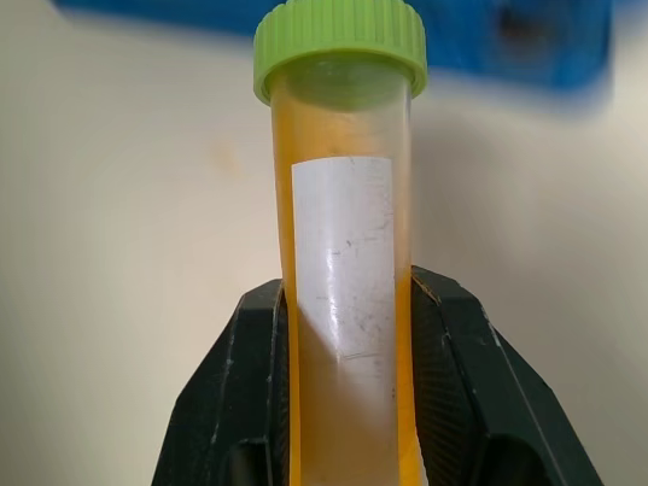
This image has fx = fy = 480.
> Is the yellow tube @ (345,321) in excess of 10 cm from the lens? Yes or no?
no
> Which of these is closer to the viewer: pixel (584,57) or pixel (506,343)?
pixel (506,343)
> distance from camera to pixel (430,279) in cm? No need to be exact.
about 9 cm
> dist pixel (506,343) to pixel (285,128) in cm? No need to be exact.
about 5 cm
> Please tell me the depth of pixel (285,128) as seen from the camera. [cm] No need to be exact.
about 9 cm
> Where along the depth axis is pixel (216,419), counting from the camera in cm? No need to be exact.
about 6 cm
